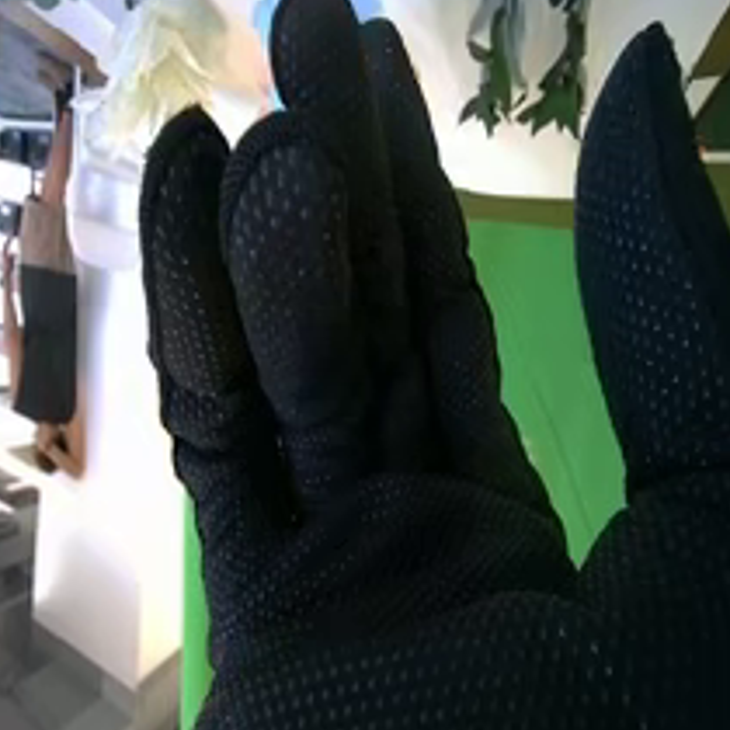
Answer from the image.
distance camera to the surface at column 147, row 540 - 290 cm
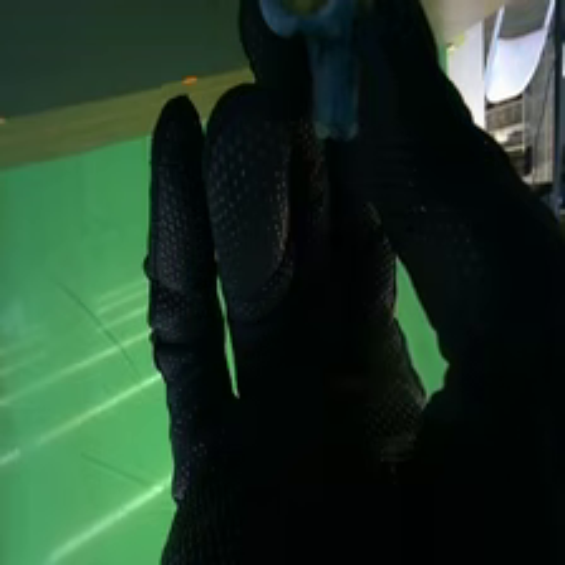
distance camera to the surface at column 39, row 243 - 61 cm
